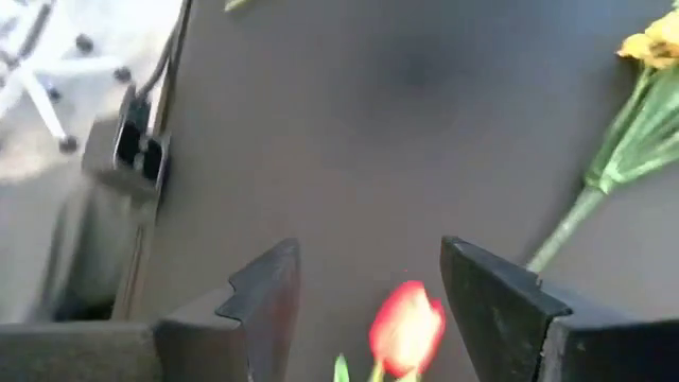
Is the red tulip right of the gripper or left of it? right
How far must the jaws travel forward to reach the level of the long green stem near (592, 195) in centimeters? 11.7 cm
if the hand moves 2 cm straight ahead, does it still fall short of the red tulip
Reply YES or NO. YES
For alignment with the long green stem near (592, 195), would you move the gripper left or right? right
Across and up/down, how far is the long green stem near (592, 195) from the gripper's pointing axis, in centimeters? 15.3 cm right / 2.7 cm down
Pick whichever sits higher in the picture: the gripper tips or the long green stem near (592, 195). the long green stem near (592, 195)
